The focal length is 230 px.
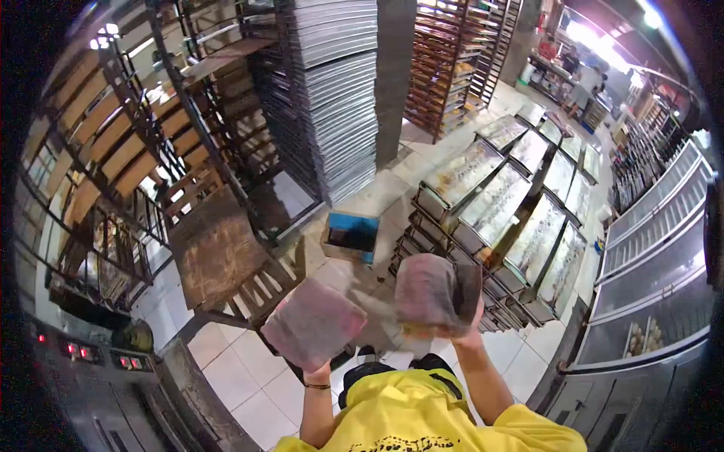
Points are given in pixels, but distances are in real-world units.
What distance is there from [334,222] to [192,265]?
0.99 m

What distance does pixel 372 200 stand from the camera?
1960 millimetres

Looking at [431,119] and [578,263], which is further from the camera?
[431,119]

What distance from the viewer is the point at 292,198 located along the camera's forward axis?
197.5 centimetres

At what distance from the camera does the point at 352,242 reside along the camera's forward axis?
5.077 ft

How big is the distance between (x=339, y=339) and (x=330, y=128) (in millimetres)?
1122

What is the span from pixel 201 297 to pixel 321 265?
2.940 ft

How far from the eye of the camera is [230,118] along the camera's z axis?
1420 millimetres

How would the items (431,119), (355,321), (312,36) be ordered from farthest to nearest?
(431,119) > (312,36) > (355,321)

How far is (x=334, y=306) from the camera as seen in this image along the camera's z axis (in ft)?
1.21

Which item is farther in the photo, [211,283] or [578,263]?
[211,283]

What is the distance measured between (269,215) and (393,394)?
1.79m

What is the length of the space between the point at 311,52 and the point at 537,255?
1.19 metres

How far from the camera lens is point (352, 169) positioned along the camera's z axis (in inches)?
61.46

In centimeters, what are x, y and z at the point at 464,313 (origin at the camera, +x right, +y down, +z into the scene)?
(17.9, 15.2, 38.2)

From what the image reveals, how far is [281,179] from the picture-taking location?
2.14 meters

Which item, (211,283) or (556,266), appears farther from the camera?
(211,283)

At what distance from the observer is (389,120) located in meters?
1.71

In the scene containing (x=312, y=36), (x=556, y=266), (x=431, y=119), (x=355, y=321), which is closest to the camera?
(x=355, y=321)

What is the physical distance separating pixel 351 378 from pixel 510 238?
2.813ft

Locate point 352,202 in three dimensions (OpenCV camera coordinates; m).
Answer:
(-0.133, -0.238, 1.941)

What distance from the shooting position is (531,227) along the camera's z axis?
2.213ft

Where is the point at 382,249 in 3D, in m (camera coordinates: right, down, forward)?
(0.101, 0.133, 1.653)
